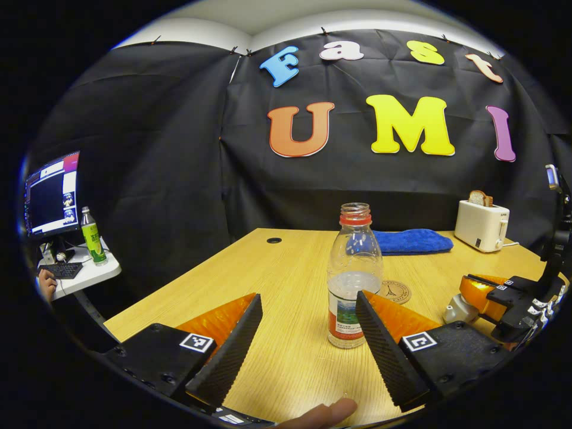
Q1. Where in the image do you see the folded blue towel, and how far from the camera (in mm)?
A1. (x=413, y=240), 481 mm

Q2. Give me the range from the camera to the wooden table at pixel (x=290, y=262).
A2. 487 mm

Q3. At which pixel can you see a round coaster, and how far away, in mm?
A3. (x=395, y=291), 300 mm

